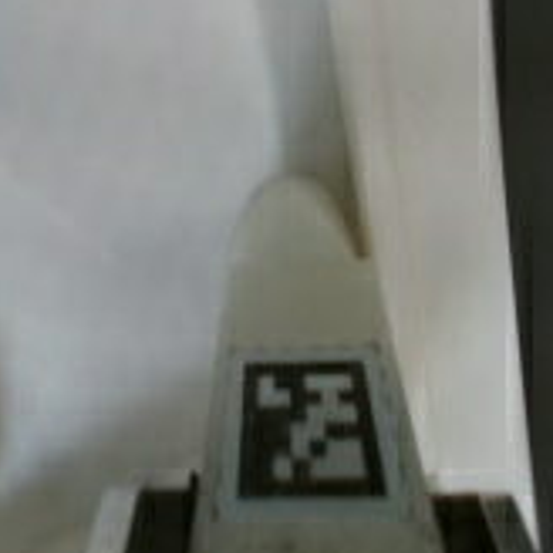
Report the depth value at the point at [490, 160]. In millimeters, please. 107
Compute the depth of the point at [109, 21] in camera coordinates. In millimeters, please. 119
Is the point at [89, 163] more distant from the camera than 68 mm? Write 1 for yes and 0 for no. 1
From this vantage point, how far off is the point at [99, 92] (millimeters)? 123
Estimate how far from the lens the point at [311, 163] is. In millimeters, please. 130
